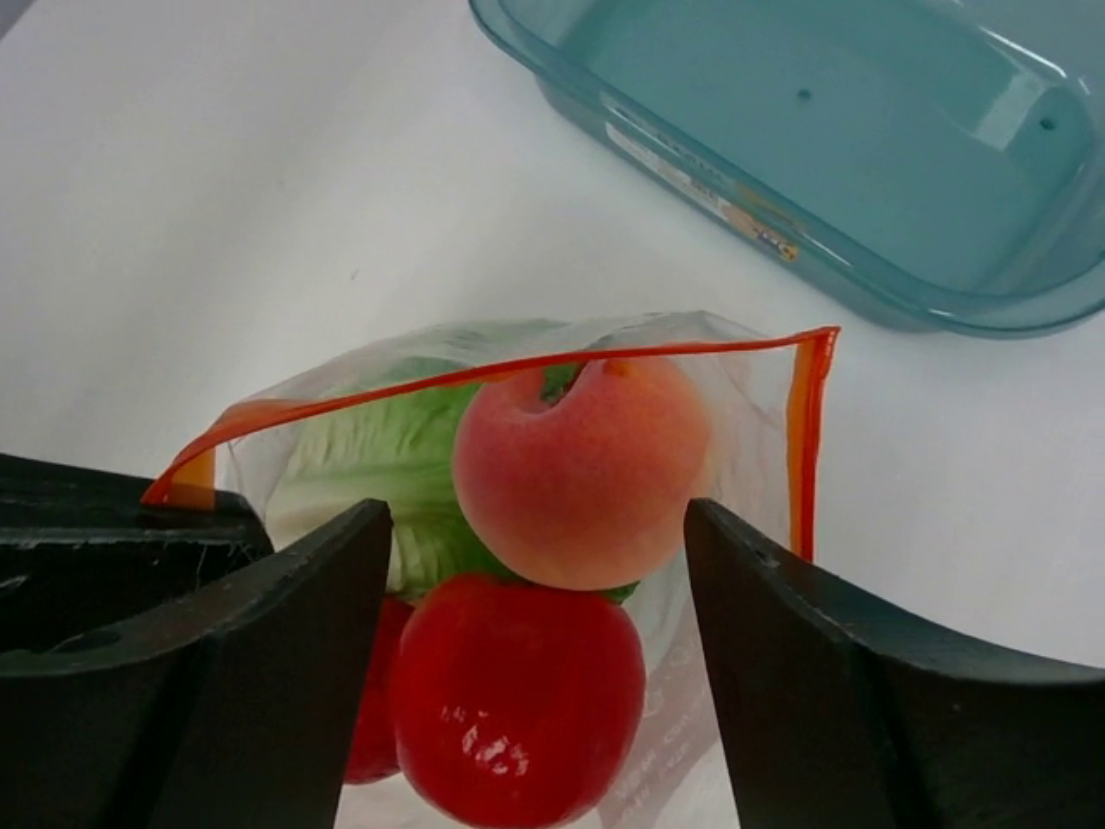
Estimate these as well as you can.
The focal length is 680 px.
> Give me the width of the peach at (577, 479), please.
6.8 cm
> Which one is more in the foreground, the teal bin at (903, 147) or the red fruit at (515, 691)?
The red fruit
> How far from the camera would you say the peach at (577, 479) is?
17.3 cm
